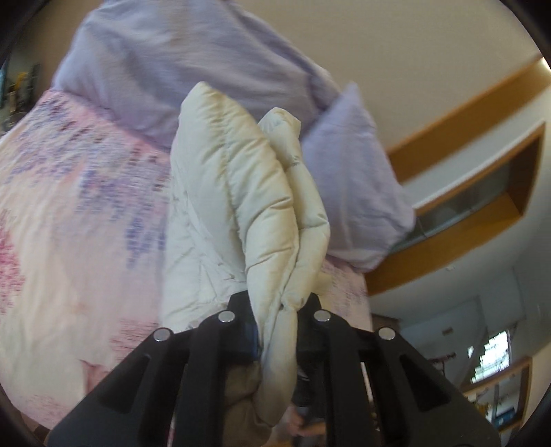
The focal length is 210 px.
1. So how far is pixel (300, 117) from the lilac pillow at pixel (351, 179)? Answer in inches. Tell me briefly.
Looks like 7.5 inches.
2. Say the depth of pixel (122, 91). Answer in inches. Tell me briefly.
9.9 inches.
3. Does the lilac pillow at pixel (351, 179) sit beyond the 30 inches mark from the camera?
No
